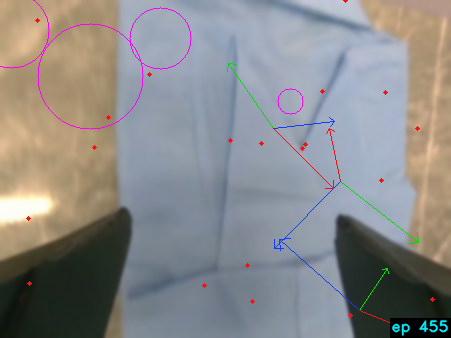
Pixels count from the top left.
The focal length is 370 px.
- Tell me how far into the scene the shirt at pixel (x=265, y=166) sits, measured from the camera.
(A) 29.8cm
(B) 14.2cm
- A
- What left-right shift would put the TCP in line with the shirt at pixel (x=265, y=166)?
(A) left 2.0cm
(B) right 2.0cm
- B
